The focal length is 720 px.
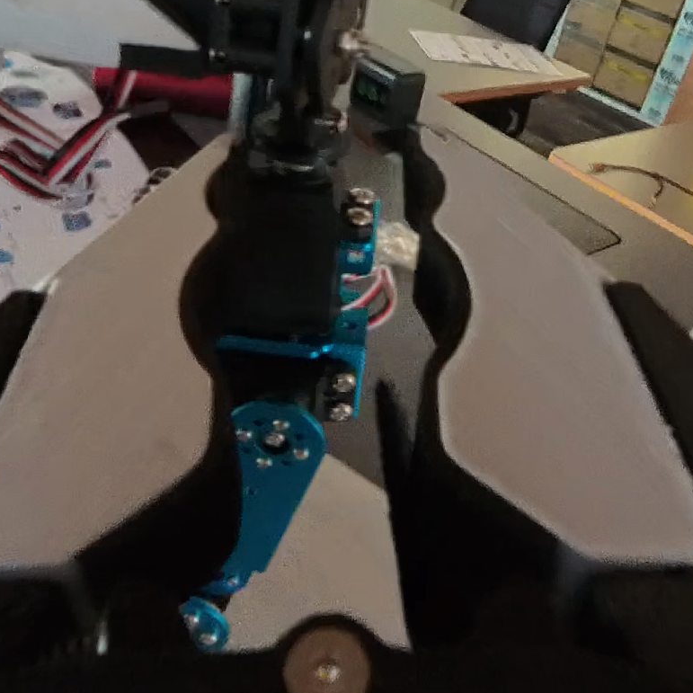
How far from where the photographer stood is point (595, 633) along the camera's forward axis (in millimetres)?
69

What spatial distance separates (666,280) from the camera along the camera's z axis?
61.8cm

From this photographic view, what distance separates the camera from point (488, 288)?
9.4cm

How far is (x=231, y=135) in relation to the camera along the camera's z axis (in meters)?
0.143

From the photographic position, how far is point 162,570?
0.245 ft

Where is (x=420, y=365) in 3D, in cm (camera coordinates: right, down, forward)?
(4.6, 0.6, 47.2)

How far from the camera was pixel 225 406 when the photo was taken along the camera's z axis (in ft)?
0.262

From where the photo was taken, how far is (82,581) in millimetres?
67

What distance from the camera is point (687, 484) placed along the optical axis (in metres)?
0.073

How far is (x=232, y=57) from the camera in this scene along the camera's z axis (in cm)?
12.6
